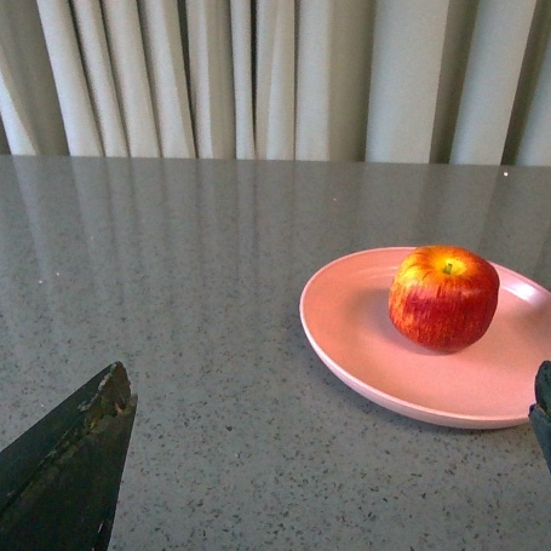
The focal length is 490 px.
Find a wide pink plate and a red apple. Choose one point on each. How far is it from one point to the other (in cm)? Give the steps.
Wide pink plate: pixel (354, 322), depth ≈ 36.4 cm
Red apple: pixel (445, 297), depth ≈ 30.0 cm
Difference across the image ≈ 5.2 cm
Depth difference = 36.4 - 30.0 = 6.4 cm
Distance = sqrt(difference across the image^2 + depth difference^2) = sqrt(5.2^2 + 6.4^2) = 8.2 cm
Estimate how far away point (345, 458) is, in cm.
26.3
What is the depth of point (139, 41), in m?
0.653
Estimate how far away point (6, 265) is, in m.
0.447
